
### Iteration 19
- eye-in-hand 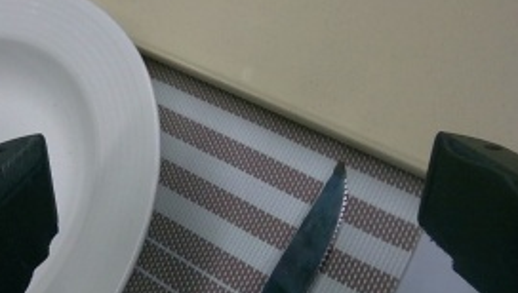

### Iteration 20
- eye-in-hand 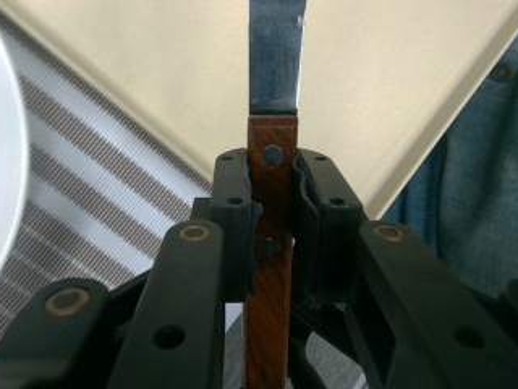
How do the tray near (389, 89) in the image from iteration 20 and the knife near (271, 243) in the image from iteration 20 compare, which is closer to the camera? knife
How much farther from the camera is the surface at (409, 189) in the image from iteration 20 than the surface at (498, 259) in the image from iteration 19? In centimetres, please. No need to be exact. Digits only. 21
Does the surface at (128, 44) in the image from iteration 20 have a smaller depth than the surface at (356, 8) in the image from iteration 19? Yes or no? Yes
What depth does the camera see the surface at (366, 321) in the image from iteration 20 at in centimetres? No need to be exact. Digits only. 8
